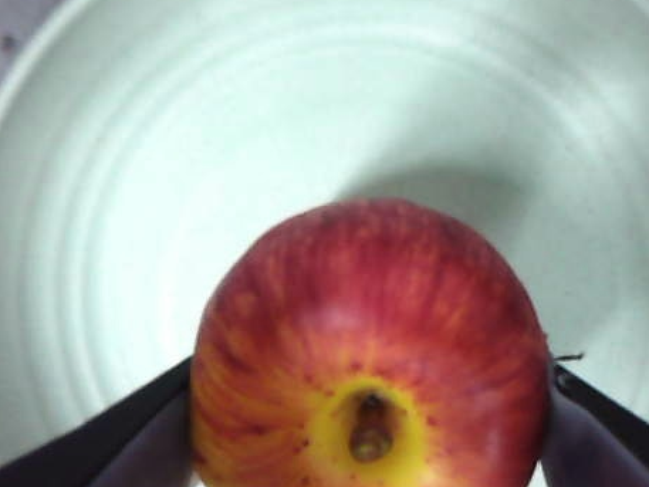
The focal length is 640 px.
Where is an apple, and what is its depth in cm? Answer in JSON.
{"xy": [368, 381], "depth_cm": 10.5}
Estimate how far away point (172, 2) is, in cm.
15.3
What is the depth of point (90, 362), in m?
0.172
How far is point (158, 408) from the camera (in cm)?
11.1
